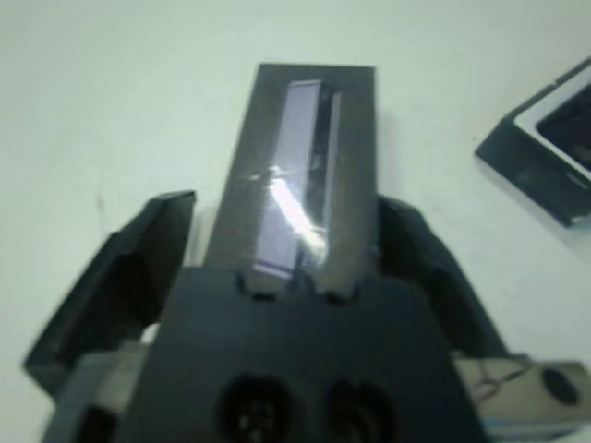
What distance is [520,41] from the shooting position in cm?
16.2

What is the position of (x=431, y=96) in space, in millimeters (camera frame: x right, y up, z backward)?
(81, 68, -145)

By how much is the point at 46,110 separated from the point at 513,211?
246mm

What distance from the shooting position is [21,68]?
0.570 ft

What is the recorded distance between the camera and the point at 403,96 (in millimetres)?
146

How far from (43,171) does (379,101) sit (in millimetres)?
178

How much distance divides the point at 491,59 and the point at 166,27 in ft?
0.67

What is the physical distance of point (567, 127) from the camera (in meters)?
0.11

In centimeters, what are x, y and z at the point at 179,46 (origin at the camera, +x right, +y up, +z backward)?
(-6.3, 11.2, -17.2)

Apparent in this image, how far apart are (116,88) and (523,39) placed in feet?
0.82

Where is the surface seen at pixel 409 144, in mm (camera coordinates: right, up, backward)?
(63, 38, -133)

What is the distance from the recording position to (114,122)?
149mm

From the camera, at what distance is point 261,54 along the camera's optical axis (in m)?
0.17

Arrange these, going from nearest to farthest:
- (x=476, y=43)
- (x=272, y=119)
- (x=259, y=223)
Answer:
1. (x=259, y=223)
2. (x=272, y=119)
3. (x=476, y=43)

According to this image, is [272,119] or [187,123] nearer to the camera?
[272,119]

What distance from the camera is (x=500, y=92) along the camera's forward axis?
0.14 m

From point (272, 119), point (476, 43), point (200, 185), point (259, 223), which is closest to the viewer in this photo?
point (259, 223)

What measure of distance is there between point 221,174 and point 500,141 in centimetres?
12.5

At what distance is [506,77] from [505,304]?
0.13 meters

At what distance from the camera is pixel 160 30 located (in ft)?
0.59

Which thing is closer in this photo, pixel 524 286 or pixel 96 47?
pixel 524 286

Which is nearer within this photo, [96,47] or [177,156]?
[177,156]

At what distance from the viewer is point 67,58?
0.17 metres
